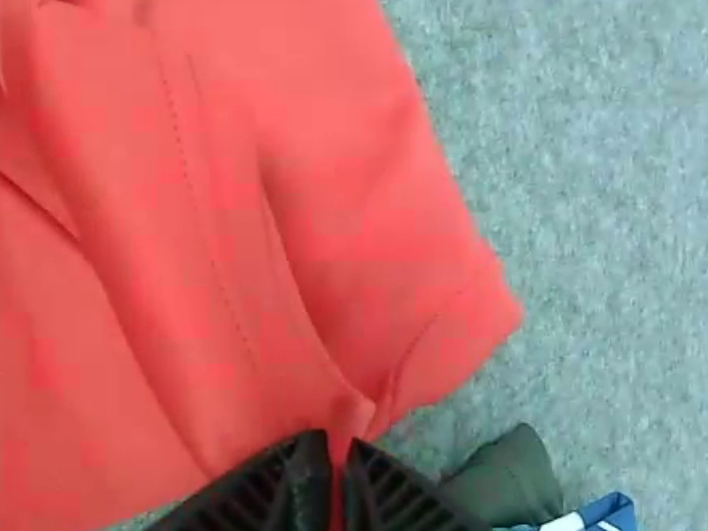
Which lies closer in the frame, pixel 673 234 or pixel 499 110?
pixel 499 110

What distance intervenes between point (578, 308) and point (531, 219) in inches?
1.98

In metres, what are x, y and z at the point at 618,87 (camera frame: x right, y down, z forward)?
(0.117, -0.078, 0.323)

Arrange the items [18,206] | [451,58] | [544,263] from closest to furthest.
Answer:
[18,206], [451,58], [544,263]

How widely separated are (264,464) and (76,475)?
90mm

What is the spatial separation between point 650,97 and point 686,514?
21.8cm

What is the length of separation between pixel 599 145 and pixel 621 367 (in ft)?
0.34

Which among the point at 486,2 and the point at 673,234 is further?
the point at 673,234

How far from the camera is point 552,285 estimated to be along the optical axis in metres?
0.31

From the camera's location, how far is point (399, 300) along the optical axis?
0.22 metres

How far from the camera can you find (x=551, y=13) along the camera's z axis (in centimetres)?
29.9

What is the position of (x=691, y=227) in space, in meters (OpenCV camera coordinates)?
(0.168, -0.019, 0.360)

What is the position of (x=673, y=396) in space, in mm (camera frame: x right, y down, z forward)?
(163, 67, 361)

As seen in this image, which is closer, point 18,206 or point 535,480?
point 18,206

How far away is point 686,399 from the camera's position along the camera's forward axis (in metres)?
0.37

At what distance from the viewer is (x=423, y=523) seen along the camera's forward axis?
0.10m

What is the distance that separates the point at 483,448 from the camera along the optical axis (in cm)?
28.4

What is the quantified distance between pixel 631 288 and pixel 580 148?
0.07 meters

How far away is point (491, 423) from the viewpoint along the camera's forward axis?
0.974 feet

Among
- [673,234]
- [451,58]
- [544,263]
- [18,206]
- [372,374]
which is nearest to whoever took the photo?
[18,206]

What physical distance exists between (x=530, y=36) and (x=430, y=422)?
0.520 feet

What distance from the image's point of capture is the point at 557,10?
0.986 ft

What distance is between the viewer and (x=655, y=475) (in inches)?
14.18
